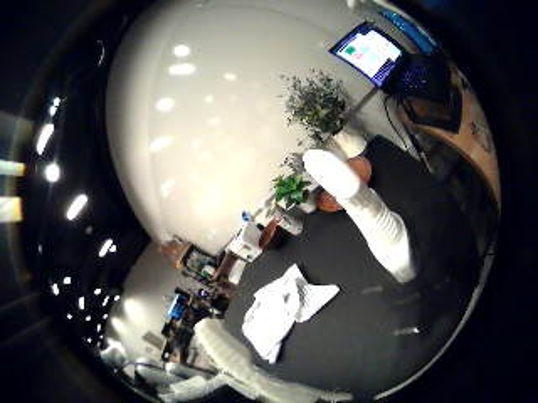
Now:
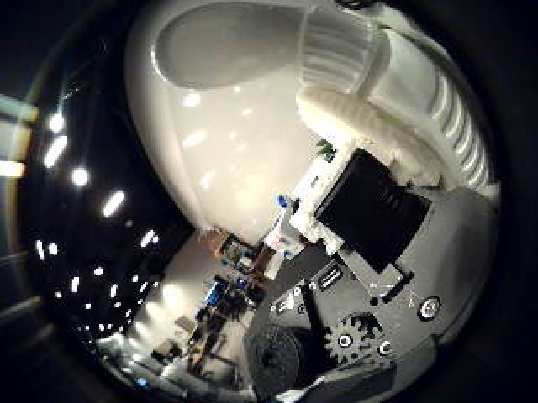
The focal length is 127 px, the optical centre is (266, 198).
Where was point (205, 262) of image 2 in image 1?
[165, 275]
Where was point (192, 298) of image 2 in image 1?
[154, 313]
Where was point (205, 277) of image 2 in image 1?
[166, 291]
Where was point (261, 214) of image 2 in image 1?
[220, 226]
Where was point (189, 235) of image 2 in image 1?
[144, 247]
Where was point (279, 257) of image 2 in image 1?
[242, 263]
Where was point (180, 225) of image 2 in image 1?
[139, 235]
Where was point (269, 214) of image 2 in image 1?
[228, 226]
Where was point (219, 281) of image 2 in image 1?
[180, 294]
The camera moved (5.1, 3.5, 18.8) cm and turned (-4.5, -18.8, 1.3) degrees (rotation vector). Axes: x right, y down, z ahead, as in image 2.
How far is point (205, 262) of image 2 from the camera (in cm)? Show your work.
In image 1: (165, 275)
Lens distortion: too large to triangulate
Depth ≈ 512.9 cm
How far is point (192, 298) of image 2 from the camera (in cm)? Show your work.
In image 1: (154, 313)
Lens distortion: too large to triangulate
Depth ≈ 389.6 cm
